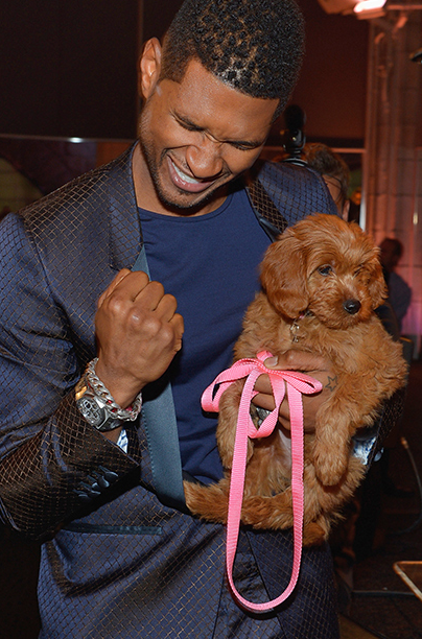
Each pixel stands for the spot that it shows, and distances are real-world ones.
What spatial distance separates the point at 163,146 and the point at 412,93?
1458cm

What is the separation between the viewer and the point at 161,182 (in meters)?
1.67

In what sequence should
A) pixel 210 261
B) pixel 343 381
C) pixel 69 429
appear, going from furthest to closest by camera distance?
pixel 343 381
pixel 210 261
pixel 69 429

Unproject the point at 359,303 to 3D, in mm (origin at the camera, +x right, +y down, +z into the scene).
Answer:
(489, -53, 2355)

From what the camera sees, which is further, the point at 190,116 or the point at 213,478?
the point at 213,478

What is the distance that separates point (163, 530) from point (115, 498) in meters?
0.13

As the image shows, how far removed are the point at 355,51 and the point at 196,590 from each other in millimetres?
14302

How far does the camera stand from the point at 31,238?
1568 millimetres

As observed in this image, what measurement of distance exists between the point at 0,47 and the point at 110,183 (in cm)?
1071

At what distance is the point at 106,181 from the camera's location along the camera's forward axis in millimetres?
1711

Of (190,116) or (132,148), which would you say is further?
(132,148)

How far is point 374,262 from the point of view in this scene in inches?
96.8

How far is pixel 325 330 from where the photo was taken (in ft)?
7.75

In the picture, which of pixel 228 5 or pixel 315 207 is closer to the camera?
pixel 228 5

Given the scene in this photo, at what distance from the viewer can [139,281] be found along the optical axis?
1.39m

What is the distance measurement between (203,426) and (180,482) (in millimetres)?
308

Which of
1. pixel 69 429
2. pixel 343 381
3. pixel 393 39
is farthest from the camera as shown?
pixel 393 39

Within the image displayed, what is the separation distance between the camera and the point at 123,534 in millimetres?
1611

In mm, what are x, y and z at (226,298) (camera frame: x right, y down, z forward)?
(40, -56, 1874)

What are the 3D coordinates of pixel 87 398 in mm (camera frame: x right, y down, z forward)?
(-243, 155, 1407)

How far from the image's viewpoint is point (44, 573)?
1.66 metres

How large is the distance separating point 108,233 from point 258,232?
19.5 inches

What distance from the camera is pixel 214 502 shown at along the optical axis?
1.69 m
